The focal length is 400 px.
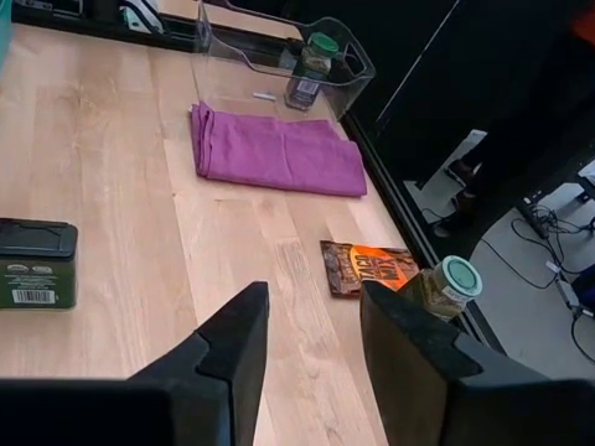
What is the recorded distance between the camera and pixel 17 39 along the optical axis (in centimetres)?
50.3

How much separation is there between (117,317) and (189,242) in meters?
0.109

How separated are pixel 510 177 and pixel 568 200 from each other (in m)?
1.553

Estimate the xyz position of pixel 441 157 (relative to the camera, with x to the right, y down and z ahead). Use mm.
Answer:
(754, -340, 2152)

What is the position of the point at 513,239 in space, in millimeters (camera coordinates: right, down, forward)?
(1233, 97, 2360)

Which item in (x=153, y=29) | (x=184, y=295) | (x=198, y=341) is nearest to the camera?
(x=198, y=341)

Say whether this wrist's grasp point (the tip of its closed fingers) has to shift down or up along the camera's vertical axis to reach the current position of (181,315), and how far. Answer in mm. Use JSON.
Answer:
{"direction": "down", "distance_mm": 66}

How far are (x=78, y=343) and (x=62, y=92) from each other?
0.327 metres

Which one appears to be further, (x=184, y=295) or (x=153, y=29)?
(x=153, y=29)

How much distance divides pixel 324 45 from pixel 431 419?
23.69 inches

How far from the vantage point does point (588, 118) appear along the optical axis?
148.1 centimetres

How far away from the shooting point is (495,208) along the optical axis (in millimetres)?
1816

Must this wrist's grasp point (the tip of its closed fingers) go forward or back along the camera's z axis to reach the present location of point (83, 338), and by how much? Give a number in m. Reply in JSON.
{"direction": "forward", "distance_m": 0.208}

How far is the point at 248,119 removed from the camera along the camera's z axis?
56.8 centimetres

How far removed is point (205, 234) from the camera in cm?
43.2

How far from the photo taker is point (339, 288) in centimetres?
45.4

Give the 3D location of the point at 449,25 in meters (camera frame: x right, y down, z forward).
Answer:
(0.550, -0.719, 1.492)

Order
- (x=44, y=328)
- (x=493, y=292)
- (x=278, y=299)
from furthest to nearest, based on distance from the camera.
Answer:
(x=493, y=292) → (x=278, y=299) → (x=44, y=328)

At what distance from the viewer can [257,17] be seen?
30.89 inches

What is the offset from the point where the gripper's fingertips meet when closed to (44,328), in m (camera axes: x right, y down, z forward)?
(-0.209, 0.066, 0.200)

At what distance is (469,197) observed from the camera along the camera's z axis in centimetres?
200.4

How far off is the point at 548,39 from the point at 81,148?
1883 millimetres

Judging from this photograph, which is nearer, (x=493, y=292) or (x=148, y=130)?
(x=148, y=130)

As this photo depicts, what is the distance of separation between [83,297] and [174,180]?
0.175m

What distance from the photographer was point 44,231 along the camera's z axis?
0.900 ft

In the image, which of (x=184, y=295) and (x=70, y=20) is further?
(x=70, y=20)

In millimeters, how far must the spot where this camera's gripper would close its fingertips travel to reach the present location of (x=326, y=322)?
328
